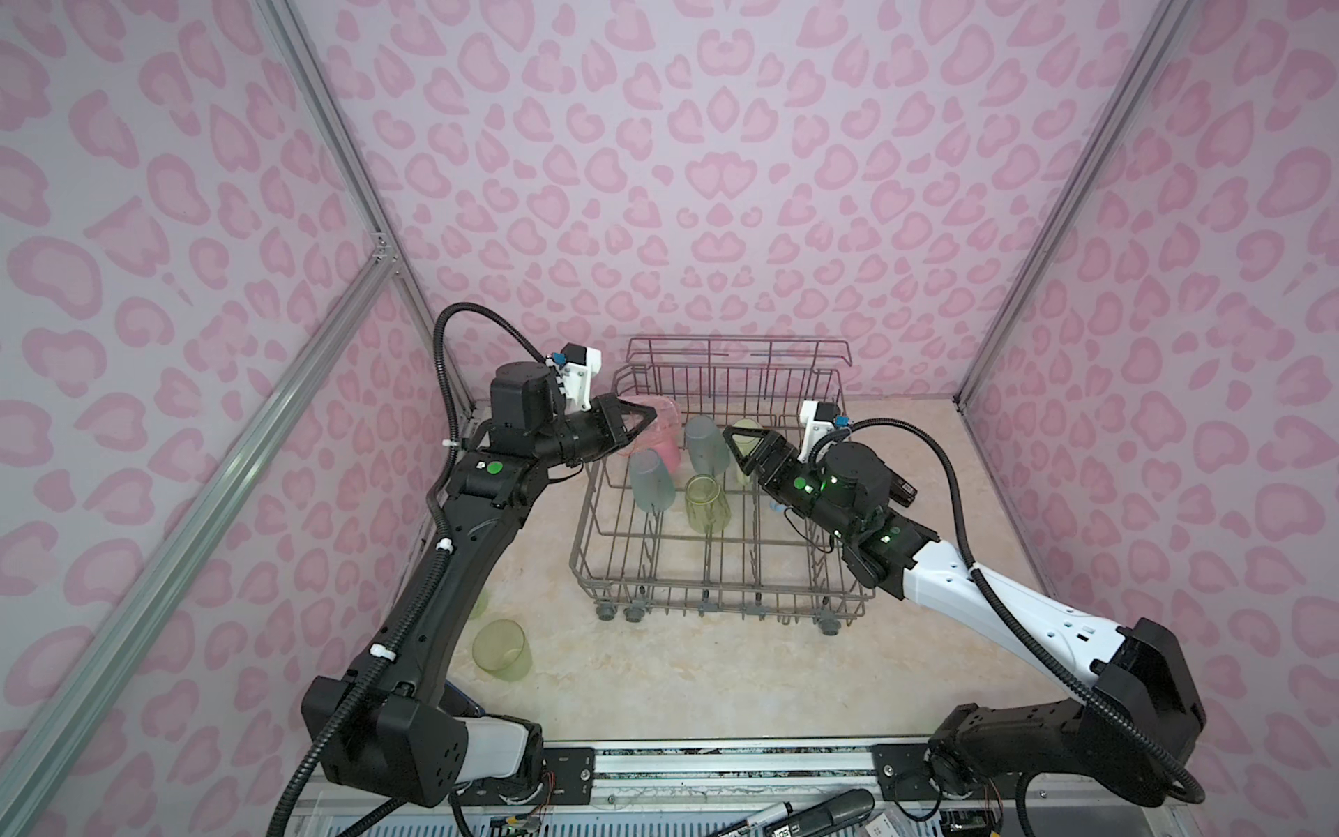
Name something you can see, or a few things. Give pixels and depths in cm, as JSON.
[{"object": "green transparent glass cup", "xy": [708, 513], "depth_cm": 99.5}, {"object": "teal textured plastic cup", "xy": [708, 452], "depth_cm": 101.1}]
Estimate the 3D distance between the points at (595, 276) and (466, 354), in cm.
36.2
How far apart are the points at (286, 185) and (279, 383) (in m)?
0.282
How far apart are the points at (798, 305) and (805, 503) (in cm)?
56.7
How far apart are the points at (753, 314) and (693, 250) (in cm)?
19.1
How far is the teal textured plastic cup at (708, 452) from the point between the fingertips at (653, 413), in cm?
31.1
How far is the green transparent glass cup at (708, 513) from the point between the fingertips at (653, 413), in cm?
33.7
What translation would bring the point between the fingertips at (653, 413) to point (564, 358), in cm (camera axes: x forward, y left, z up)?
-5.9, 10.9, 6.6
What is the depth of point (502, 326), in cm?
64.7
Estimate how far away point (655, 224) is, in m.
0.950
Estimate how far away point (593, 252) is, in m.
0.985
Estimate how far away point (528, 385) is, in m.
0.545
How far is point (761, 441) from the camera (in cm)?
66.1
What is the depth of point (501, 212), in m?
0.925
